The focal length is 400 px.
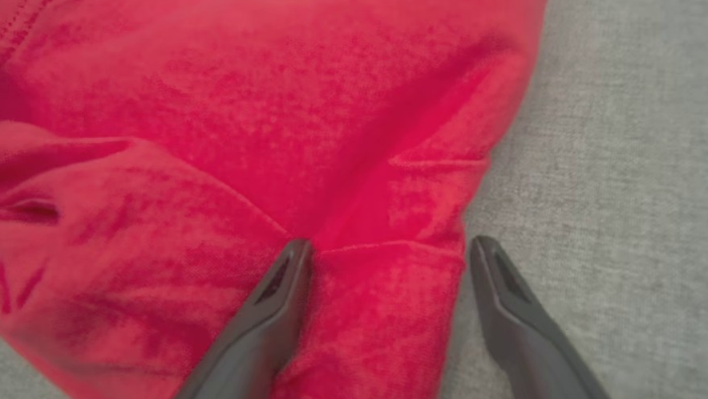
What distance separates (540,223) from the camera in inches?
3.64

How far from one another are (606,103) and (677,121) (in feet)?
0.057

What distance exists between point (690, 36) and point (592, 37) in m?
0.026

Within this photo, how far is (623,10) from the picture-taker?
0.387 ft

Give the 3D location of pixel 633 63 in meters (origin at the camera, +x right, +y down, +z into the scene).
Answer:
(0.079, -0.039, 0.106)

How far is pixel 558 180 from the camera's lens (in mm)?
96

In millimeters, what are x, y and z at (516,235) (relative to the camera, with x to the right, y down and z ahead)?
(39, 9, 93)

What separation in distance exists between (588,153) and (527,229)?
0.026 metres

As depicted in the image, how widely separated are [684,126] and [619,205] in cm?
2.9

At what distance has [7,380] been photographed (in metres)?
0.133

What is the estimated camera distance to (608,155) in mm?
95

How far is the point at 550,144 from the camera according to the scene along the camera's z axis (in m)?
0.102

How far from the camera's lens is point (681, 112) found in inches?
3.71

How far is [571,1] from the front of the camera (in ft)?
0.419

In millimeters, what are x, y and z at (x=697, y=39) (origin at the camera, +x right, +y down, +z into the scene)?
(97, -45, 104)

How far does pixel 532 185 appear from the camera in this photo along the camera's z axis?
98 millimetres
